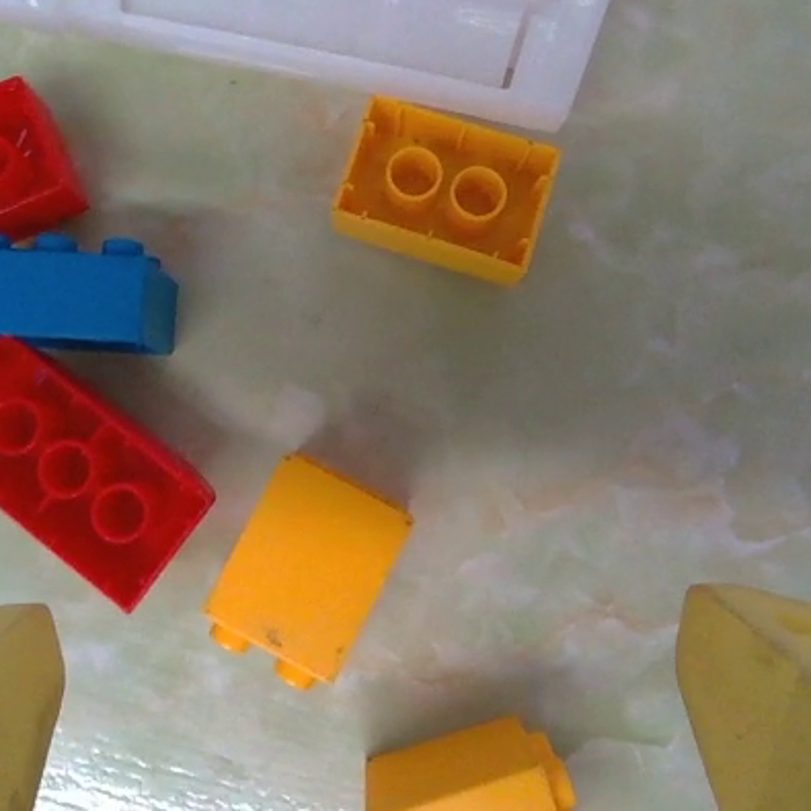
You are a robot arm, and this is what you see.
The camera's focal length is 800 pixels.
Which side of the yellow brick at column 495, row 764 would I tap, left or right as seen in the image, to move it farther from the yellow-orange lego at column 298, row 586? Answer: left
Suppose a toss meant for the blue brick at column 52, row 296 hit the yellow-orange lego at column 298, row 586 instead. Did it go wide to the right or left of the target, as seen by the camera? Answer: right
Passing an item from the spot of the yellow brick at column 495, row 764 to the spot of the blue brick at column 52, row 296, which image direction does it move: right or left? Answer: left
